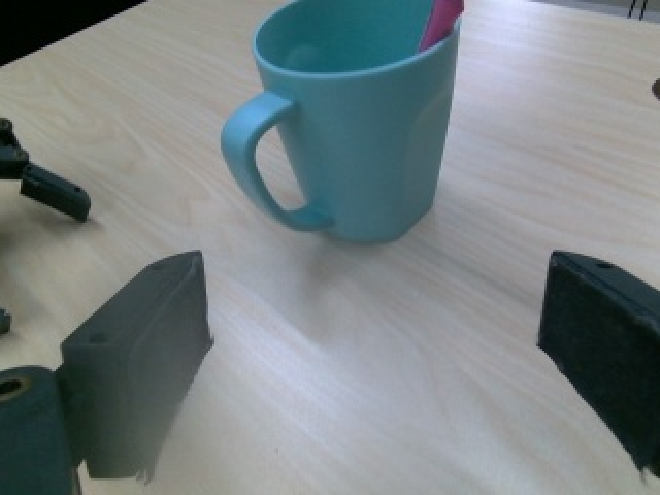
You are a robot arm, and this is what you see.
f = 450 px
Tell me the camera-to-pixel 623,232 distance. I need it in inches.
8.7 inches
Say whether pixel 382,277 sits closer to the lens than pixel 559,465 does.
no
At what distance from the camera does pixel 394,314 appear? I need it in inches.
8.1 inches
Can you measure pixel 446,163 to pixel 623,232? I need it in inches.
4.0 inches
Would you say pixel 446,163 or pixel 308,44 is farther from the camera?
pixel 446,163
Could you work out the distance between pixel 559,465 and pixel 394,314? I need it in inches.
3.4 inches
